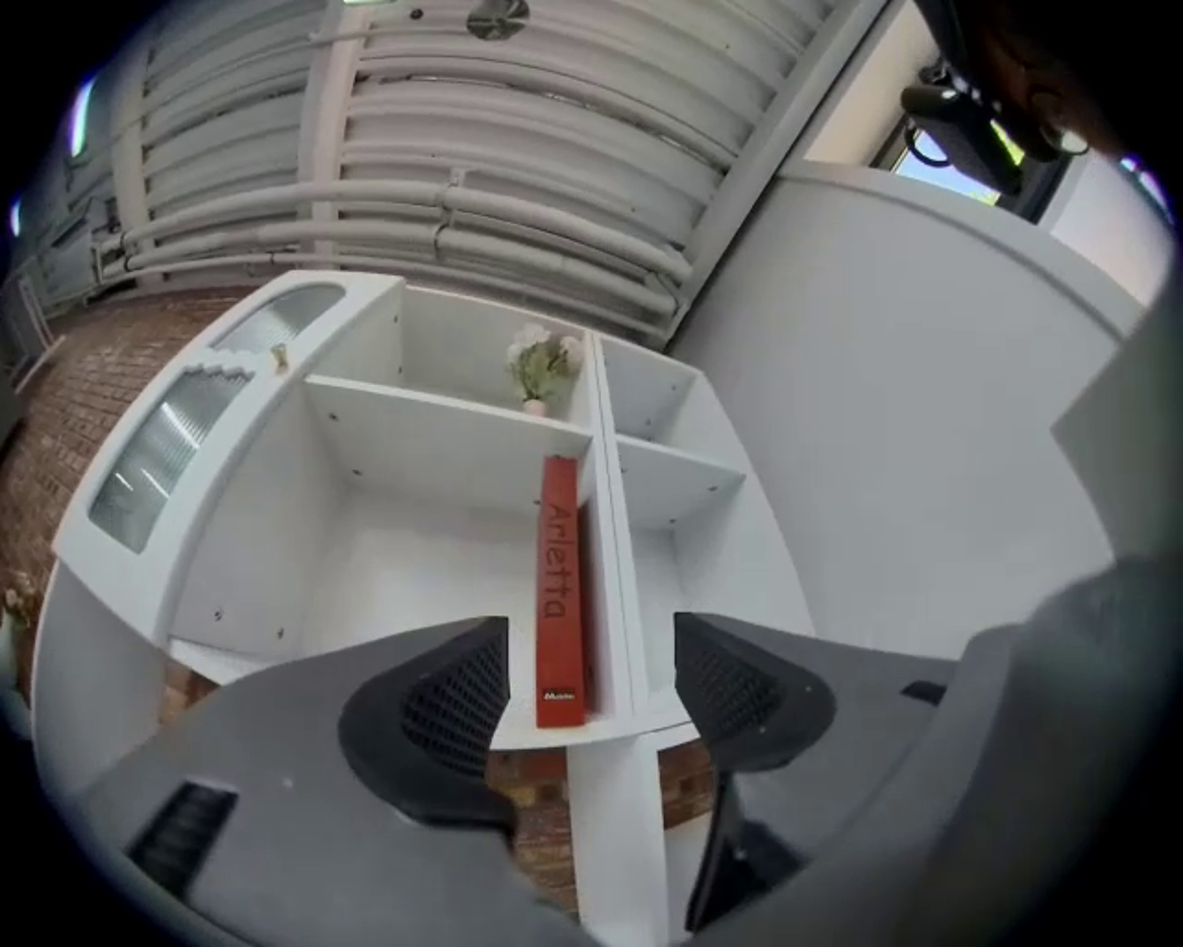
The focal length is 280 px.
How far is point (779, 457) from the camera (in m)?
0.764
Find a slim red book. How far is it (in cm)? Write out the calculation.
Location: (561, 585)
Edges: (536, 592), (582, 591)
Span in the image = sqrt((582 - 536)**2 + (592 - 591)**2) = 46 px
Actual span ~ 3.9 cm
Distance = focal length * actual span / span in the image = 280 * 3.9 / 46 = 23.7 cm
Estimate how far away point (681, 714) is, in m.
0.194
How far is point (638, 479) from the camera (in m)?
0.458
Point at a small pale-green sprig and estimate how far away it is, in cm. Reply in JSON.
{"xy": [538, 368], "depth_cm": 48.8}
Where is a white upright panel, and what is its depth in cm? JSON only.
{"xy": [612, 553], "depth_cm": 27.3}
